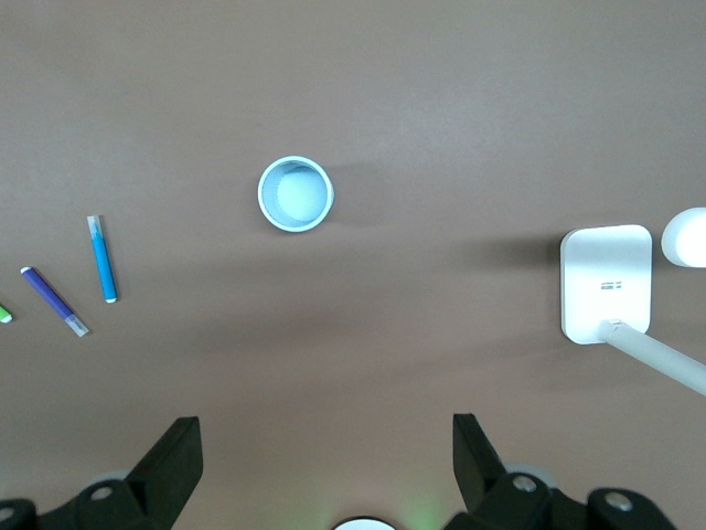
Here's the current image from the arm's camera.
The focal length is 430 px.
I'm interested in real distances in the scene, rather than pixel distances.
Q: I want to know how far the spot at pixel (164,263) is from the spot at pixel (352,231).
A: 0.285 metres.
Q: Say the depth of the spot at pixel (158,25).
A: 0.574 metres.
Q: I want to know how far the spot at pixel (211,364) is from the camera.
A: 0.664 metres.
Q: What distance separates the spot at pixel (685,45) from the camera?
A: 0.549 metres.
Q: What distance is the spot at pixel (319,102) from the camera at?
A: 0.584 metres.
